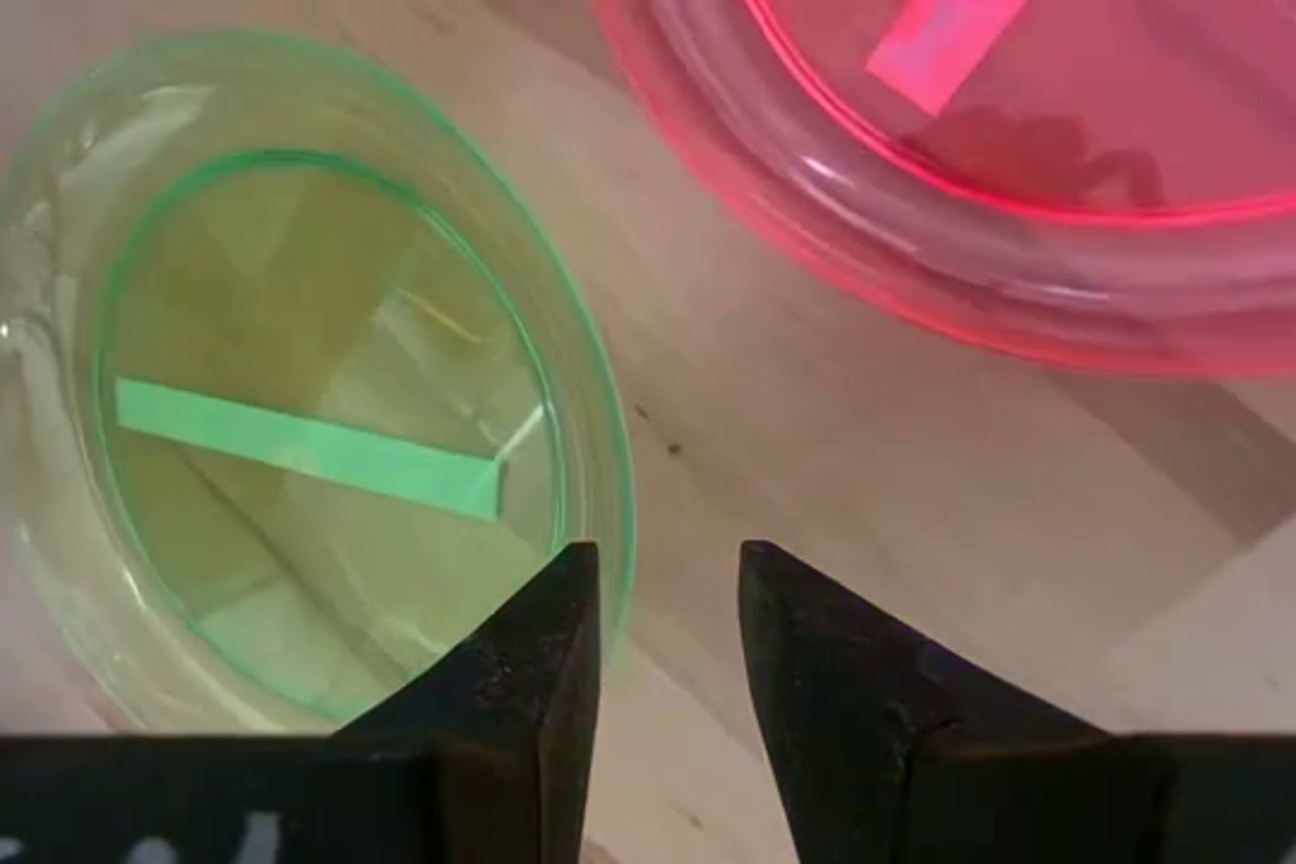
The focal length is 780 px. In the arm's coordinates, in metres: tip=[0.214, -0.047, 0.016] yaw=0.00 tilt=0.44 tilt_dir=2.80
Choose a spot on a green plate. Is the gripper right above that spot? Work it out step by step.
Green plate: pixel (298, 517)
Going straight down, the gripper lands at: (729, 512)
Offset right in the picture ≈ -0.095 m
Offset up in the picture ≈ -0.013 m
Picture right, in the arm's axes = (cos(yaw), sin(yaw)) = (cos(0.00), sin(0.00)) = (1.000, 0.000)
Picture up, in the arm's axes = (-sin(yaw), cos(yaw)) = (0.000, 1.000)
Move = offset right × picture right + offset up × picture up = -0.095 × (1.000, 0.000) + (-0.013) × (0.000, 1.000) = (-0.095, -0.013) m
New position = tip + move = (0.214, -0.047) + (-0.095, -0.013) = (0.119, -0.060) m
Distance to move = √((-0.095)² + (-0.013)²) = 0.096 m
Lined up (within 0.02 m)? 0.096 ≥ 0.02, so no
